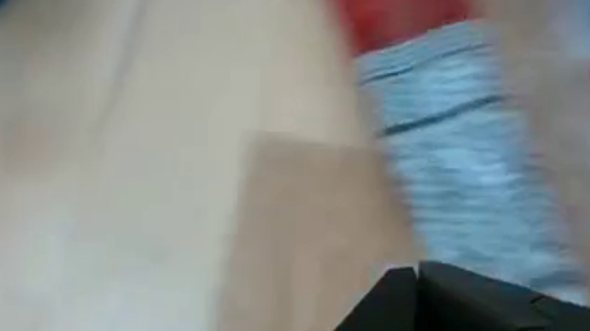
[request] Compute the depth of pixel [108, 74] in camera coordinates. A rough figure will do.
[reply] The camera is 188mm from pixel [108, 74].
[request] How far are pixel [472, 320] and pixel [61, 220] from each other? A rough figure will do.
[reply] 131mm or so.
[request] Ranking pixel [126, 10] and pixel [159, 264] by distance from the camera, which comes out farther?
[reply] It's pixel [126, 10].
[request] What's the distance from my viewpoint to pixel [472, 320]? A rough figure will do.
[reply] That's 73mm.
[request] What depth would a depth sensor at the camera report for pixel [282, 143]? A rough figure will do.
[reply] The camera is 177mm from pixel [282, 143].
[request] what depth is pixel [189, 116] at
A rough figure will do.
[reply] It's roughly 181mm from the lens.
